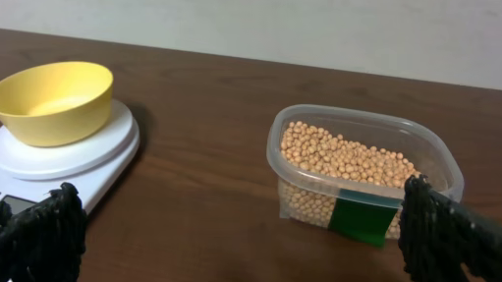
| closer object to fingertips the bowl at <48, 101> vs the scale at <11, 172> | The scale |
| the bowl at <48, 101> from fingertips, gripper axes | Left 22.3 cm, down 8.2 cm, forward 26.7 cm |
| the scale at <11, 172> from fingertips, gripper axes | Left 21.6 cm, down 11.4 cm, forward 17.3 cm |
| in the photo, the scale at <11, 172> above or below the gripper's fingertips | Above |
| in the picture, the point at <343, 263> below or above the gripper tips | Below |
